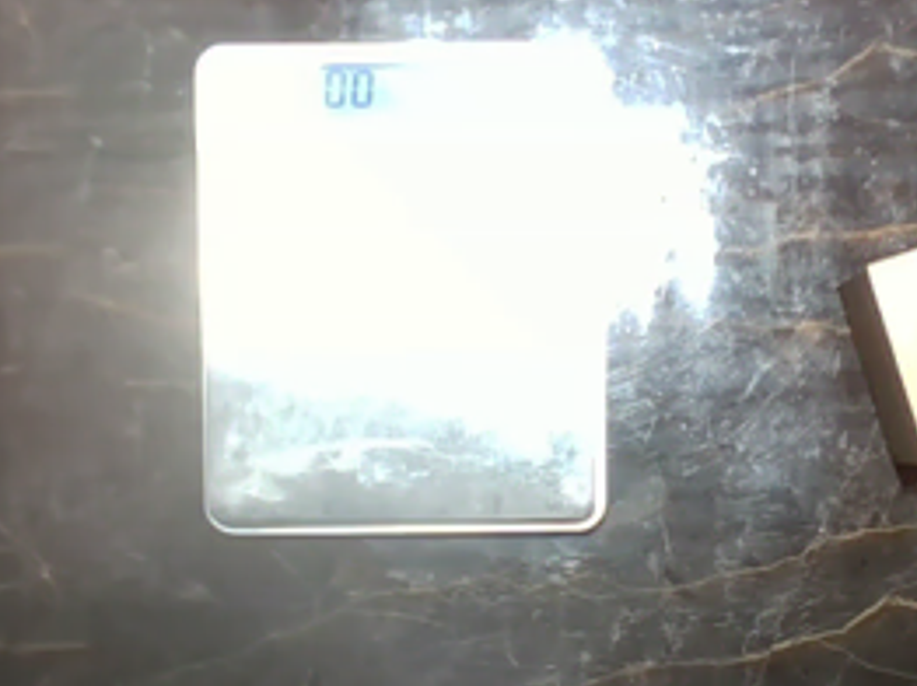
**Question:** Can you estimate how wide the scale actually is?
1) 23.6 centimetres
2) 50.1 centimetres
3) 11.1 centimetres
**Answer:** 3) 11.1 centimetres

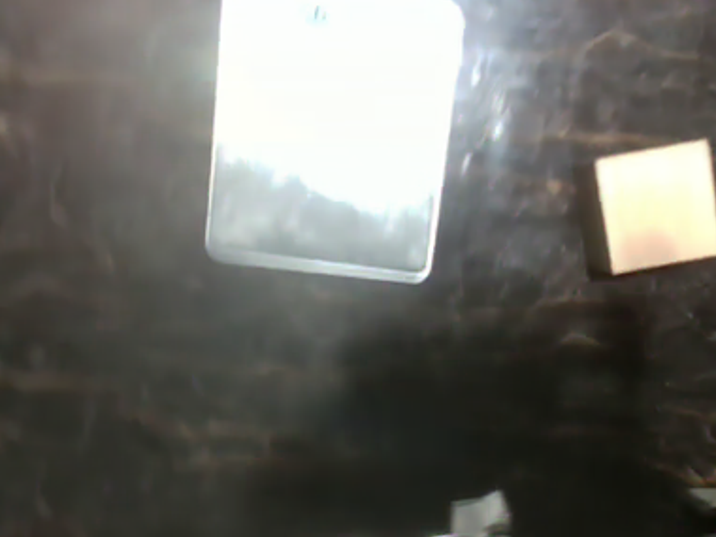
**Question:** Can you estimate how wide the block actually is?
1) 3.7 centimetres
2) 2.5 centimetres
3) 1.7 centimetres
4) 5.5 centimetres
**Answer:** 4) 5.5 centimetres

